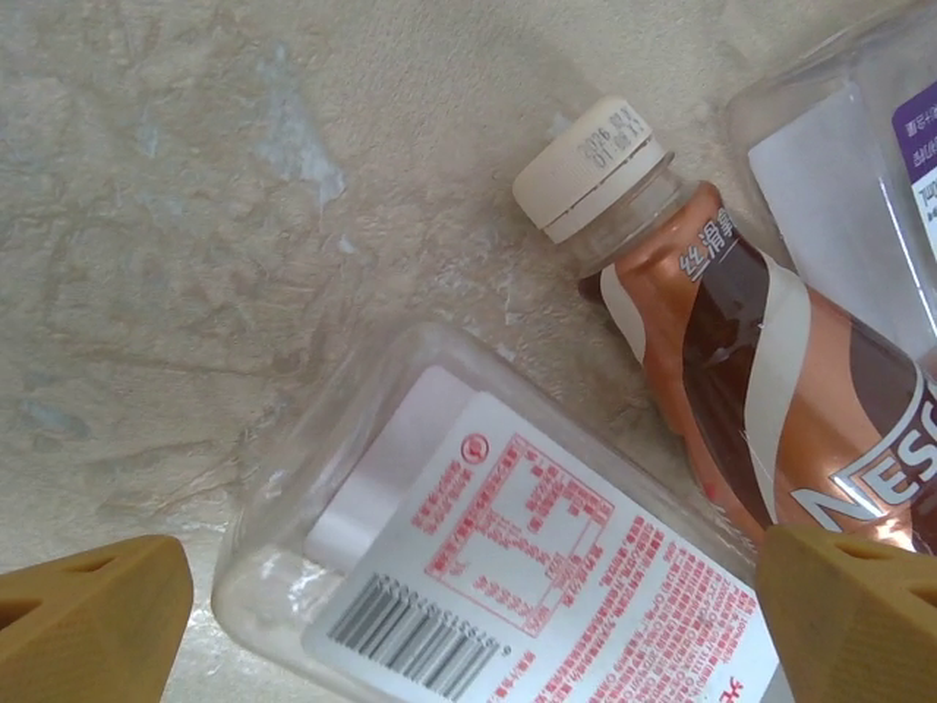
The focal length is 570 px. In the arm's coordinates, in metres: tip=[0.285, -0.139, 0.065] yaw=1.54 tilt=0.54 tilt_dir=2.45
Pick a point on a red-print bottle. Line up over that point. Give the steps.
Red-print bottle: at (498, 573)
Going straight down, the gripper lands at: (462, 551)
Offset right in the picture ≈ 0.006 m
Offset up in the picture ≈ -0.005 m
Picture right, in the arm's axes = (cos(yaw), sin(yaw)) = (cos(1.54), sin(1.54)) = (0.031, 1.000)
Picture up, in the arm's axes = (-sin(yaw), cos(yaw)) = (-1.000, 0.031)
Move = offset right * picture right + offset up * picture up = 0.006 * (0.031, 1.000) + (-0.005) * (-1.000, 0.031) = (0.005, 0.006) m
New position = tip + move = (0.285, -0.139) + (0.005, 0.006) = (0.290, -0.133) m
Distance to move = sqrt(0.005^2 + 0.006^2) = 0.008 m
Lined up before moving (within 0.02 m)? 0.008 < 0.02, so yes
